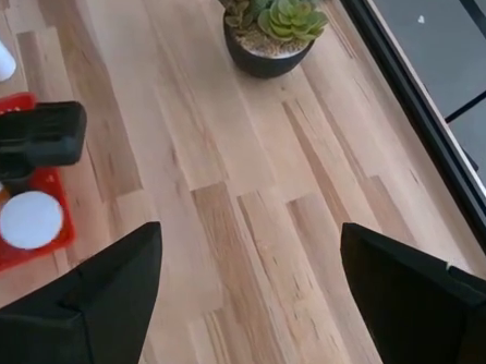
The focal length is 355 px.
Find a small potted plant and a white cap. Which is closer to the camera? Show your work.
Small potted plant: pixel (267, 19), depth: about 36.0 cm
White cap: pixel (30, 218), depth: about 28.1 cm
Depths: 28.1 < 36.0
Closer to the camera: white cap
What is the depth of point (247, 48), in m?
0.364
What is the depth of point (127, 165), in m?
0.373
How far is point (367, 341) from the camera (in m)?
0.338
